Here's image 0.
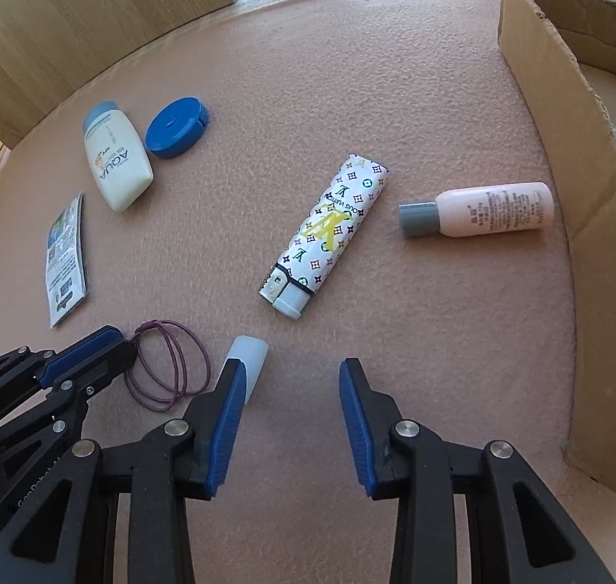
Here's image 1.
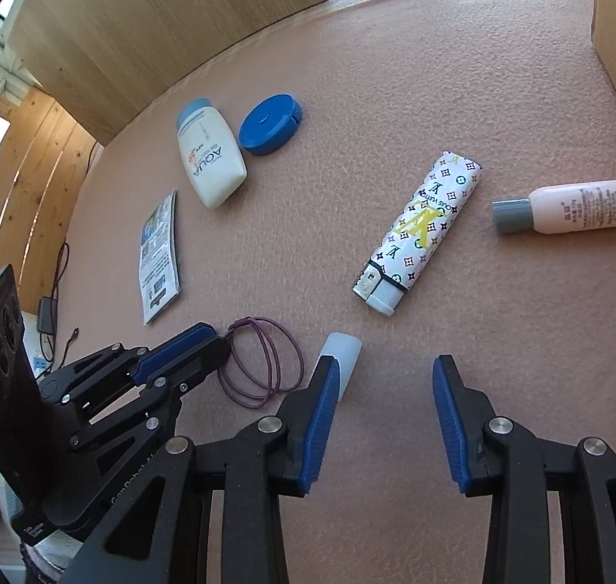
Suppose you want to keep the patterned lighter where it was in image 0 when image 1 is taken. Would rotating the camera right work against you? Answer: no
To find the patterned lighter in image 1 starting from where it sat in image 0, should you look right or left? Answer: right
